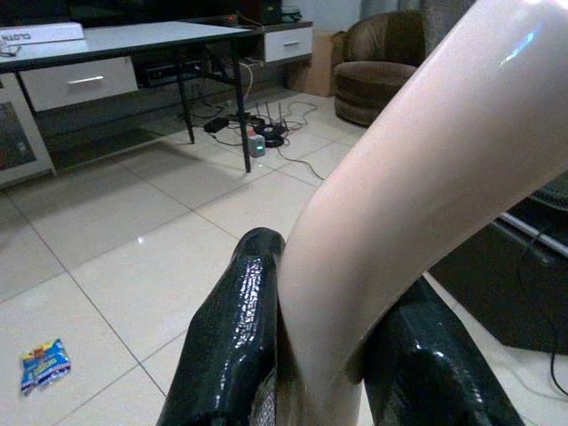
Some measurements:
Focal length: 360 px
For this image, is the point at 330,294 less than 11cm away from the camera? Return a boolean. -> True
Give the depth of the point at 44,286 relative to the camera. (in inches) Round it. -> 45in.
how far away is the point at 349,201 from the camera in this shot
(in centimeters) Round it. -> 6cm.
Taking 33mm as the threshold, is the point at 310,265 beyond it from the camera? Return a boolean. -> True
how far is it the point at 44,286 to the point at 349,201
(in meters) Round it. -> 1.34m.
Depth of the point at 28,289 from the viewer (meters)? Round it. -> 1.13m.
